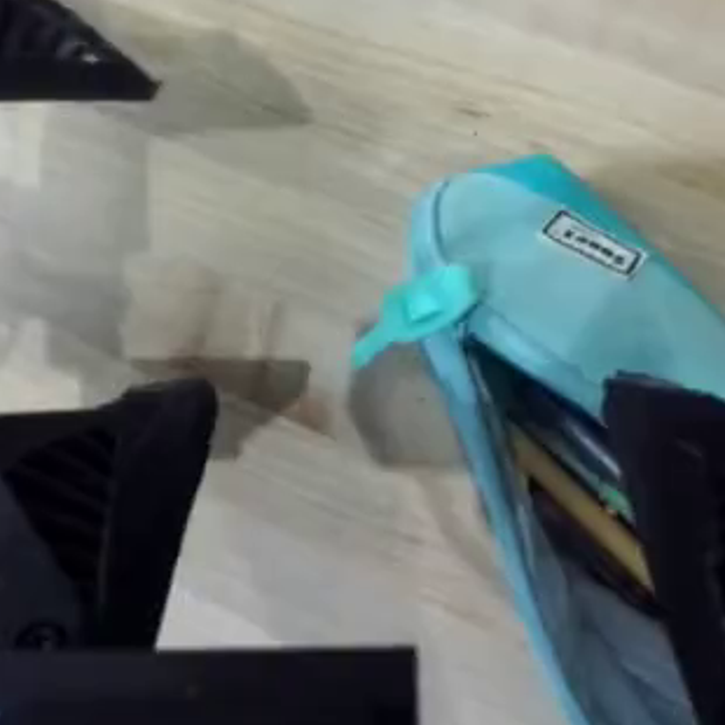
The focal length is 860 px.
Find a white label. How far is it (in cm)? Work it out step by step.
Location: (597, 246)
Edge pixels: (550, 221), (637, 267)
Size in pixels = sqrt((637 - 550)**2 + (267 - 221)**2) = 98 px
Real size ~ 3.2 cm
Distance from the camera = focal length * real size / size in pixels = 860 * 3.2 / 98 = 28.1 cm
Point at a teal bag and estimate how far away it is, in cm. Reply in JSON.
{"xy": [546, 288], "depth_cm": 25.8}
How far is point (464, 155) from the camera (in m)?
0.340
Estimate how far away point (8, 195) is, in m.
0.394
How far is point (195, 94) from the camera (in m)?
0.368
